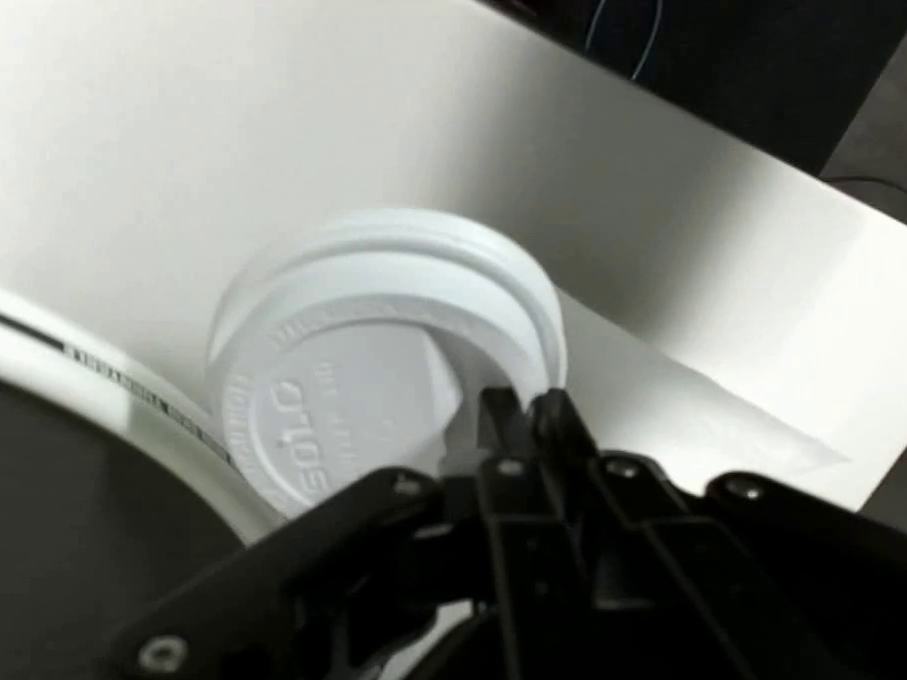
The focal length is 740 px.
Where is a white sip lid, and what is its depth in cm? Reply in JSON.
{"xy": [385, 316], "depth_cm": 13.9}
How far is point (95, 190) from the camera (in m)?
0.203
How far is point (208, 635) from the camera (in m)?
0.088
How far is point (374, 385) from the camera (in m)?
0.148
